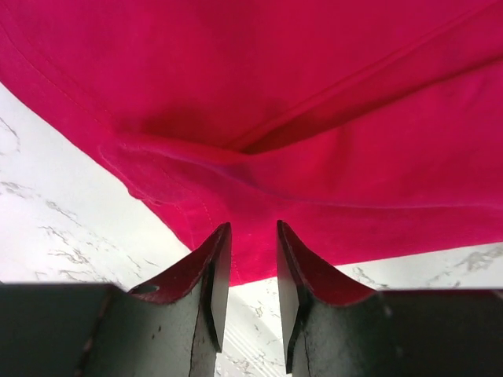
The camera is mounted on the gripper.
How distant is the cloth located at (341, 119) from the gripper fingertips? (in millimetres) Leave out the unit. 64
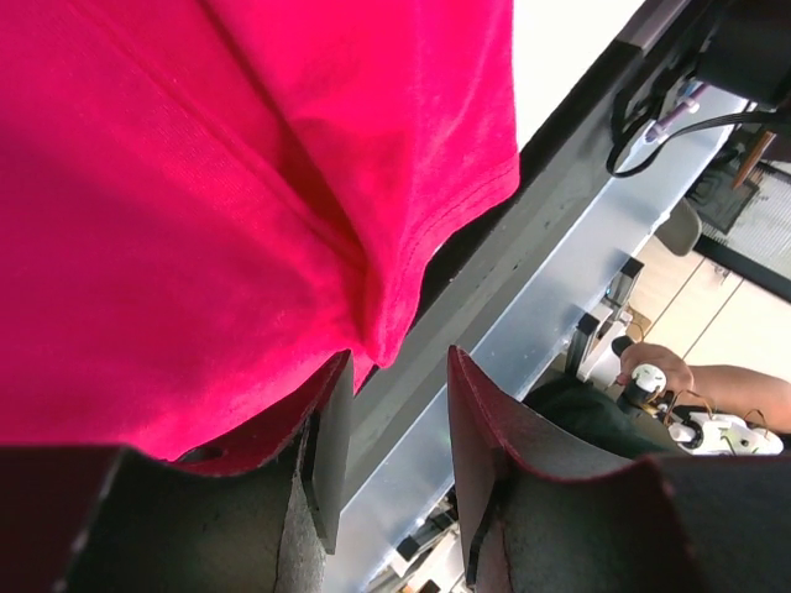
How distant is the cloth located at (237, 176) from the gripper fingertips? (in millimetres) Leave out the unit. 70
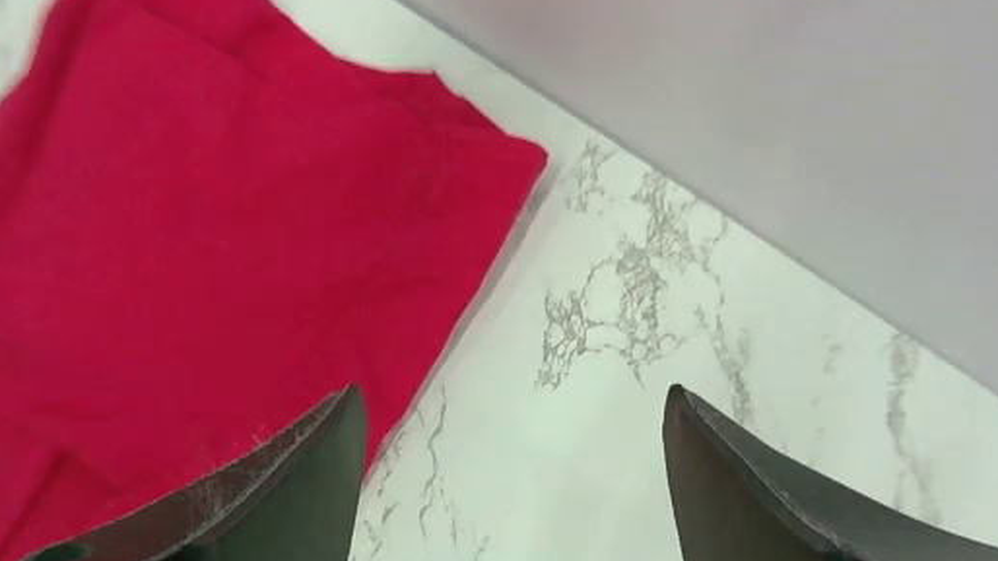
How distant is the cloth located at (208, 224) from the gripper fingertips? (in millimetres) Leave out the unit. 234
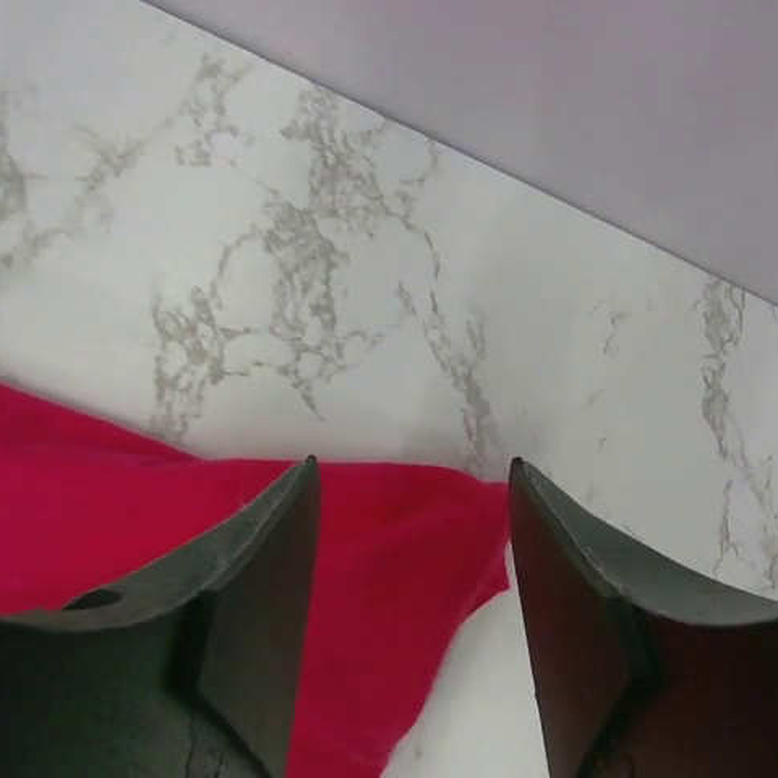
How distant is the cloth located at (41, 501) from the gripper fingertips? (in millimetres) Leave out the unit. 121
